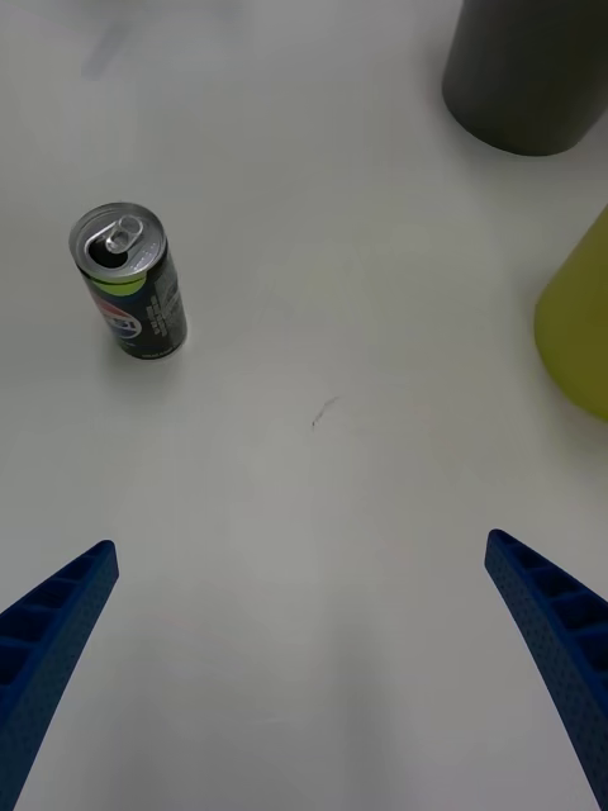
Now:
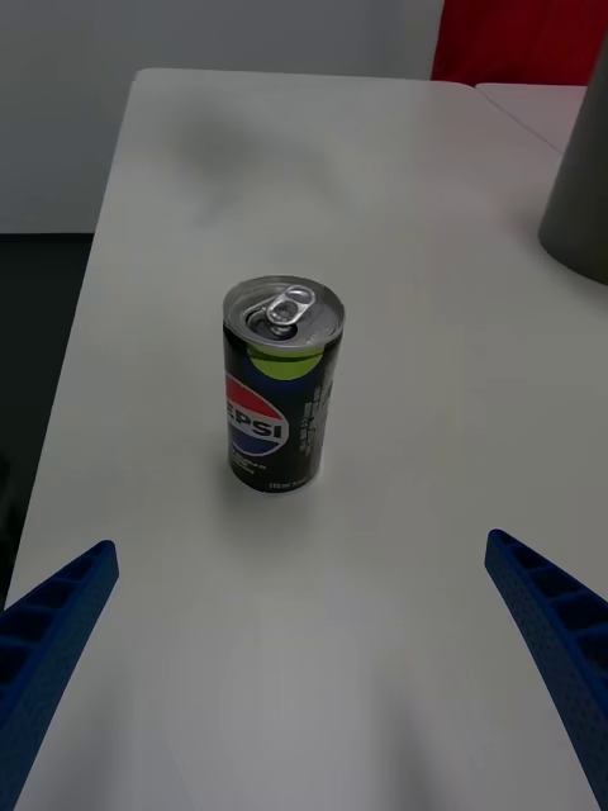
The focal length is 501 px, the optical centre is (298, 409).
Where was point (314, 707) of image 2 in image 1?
[166, 501]
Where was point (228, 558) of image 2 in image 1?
[113, 409]
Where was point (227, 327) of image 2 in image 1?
[75, 257]
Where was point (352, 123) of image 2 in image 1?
out of view
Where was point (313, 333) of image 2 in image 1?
[140, 259]
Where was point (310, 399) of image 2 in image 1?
[150, 304]
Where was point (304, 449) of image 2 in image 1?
[159, 332]
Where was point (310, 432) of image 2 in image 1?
[160, 322]
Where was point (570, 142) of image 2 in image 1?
out of view
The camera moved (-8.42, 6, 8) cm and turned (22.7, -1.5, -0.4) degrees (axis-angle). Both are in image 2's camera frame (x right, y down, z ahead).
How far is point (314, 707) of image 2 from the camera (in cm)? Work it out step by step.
In image 1: (166, 501)
Lens distortion: small
Without the rotation = (166, 501) rotated by (-22.7, 1.5, 0.4) degrees = (157, 733)
Shift in x = 157 - 314 = -157 px
Pixels from centre = 157 - 298 = -141 px
Depth = (focal length * move right - pixels from centre * move ahead) / shift = (501 * (-8.42) - (-141) * 8) / (-157) = (-4218.42 - (-1128)) / (-157) = -3090.42 / (-157) = 19.7 cm
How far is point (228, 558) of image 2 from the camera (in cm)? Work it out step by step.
In image 1: (113, 409)
Lens distortion: small
Without the rotation = (113, 409) rotated by (-22.7, 1.5, 0.4) degrees = (113, 616)
Shift in x = 113 - 228 = -115 px
Pixels from centre = 113 - 298 = -185 px
Depth = (focal length * move right - pixels from centre * move ahead) / shift = (501 * (-8.42) - (-185) * 8) / (-115) = (-4218.42 - (-1480)) / (-115) = -2738.42 / (-115) = 23.8 cm
